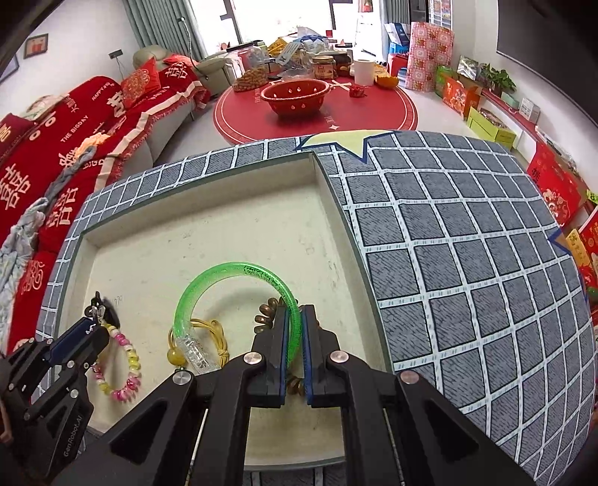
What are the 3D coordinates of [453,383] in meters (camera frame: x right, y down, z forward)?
(0.104, 0.082, 0.104)

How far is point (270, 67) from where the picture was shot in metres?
0.759

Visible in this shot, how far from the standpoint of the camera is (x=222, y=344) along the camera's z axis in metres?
0.135

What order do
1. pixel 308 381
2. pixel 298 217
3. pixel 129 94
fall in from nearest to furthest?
pixel 308 381 < pixel 298 217 < pixel 129 94

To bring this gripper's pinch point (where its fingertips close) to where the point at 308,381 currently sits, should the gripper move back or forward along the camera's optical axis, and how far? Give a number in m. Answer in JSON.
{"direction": "back", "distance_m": 0.059}

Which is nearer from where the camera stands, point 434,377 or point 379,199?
point 434,377

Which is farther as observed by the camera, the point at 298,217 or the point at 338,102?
the point at 338,102

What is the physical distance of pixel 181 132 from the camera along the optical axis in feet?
5.250

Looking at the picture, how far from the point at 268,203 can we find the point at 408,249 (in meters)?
0.124

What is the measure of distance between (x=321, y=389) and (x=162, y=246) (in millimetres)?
192

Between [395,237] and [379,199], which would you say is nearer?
[395,237]

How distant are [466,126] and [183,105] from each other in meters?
2.185

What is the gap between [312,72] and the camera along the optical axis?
67.4 centimetres

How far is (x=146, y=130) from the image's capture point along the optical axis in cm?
97.3

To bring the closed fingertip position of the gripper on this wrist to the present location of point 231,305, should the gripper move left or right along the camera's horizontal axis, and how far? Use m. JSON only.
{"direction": "left", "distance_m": 0.044}

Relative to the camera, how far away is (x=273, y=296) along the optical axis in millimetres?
154

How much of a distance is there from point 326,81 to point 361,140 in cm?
68.4

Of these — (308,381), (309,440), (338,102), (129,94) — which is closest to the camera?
(308,381)

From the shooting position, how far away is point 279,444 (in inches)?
4.04

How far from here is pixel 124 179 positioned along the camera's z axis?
292mm

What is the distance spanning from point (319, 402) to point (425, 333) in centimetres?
10.0

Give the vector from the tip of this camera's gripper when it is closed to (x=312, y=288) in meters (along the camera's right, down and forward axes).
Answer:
(0.012, -0.014, 0.025)

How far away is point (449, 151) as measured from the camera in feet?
0.702

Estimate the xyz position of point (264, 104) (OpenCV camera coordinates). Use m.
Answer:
(-0.091, -0.481, 0.616)

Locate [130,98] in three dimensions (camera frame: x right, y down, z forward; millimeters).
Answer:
(-1339, -1300, 1198)

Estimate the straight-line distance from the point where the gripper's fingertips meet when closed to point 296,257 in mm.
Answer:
53

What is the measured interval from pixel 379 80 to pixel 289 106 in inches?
16.08
